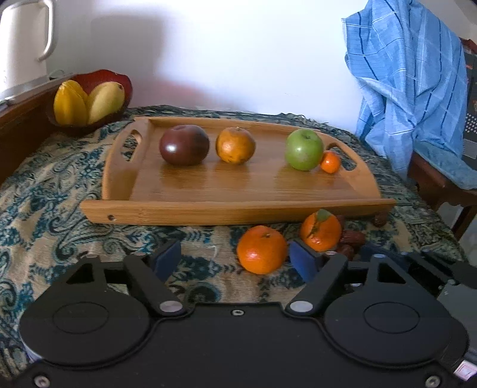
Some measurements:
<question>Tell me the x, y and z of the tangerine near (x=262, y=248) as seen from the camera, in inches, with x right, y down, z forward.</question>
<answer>(0.8, 1.8, 6.7)</answer>
